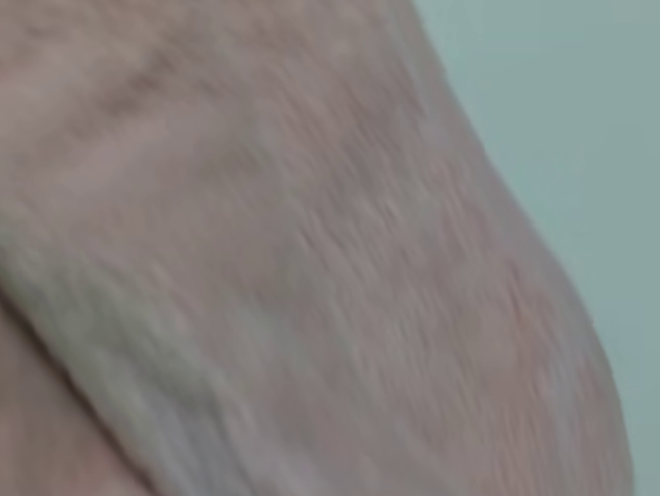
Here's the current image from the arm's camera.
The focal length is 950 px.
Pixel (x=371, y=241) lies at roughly 7.2 inches from the camera.
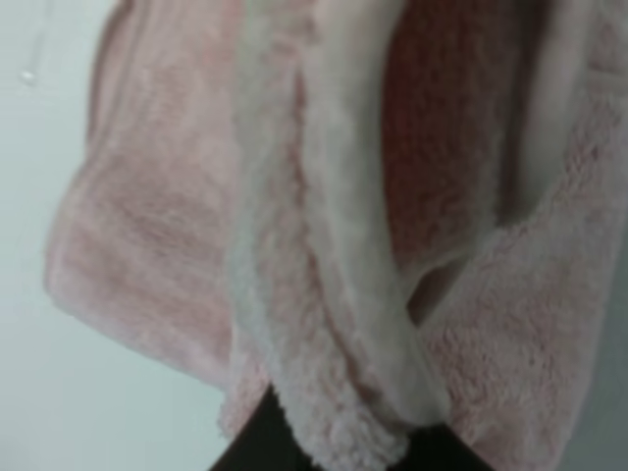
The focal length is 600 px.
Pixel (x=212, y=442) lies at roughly 10.5 inches from the camera.
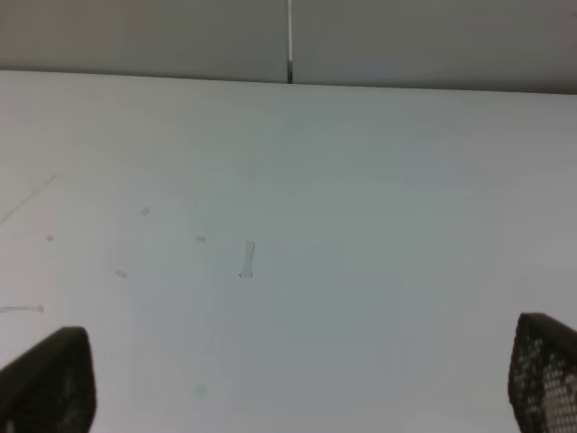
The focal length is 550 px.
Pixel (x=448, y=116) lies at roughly 25.8 inches from the camera.
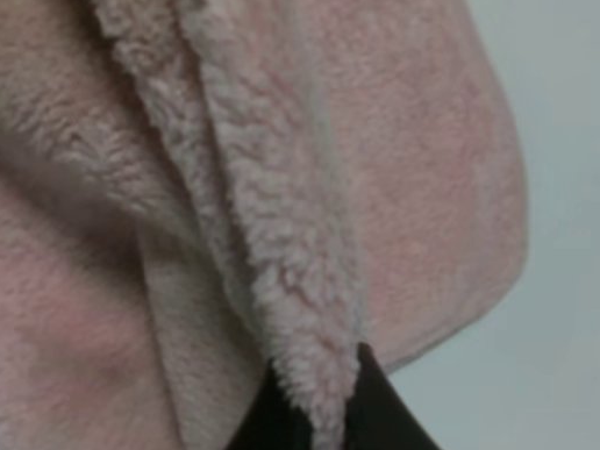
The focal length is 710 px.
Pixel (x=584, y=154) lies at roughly 9.3 inches from the camera.
